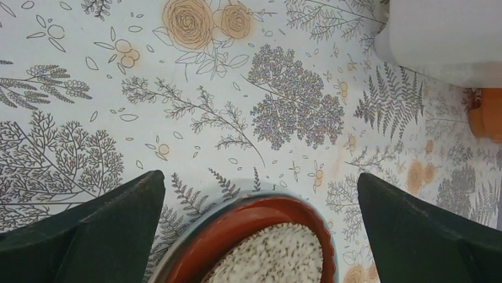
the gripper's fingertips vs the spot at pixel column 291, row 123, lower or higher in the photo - lower
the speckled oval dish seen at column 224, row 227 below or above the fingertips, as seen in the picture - below
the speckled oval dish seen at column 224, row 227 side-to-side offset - left by 2.7 centimetres
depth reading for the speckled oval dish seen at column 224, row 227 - 24.1 centimetres
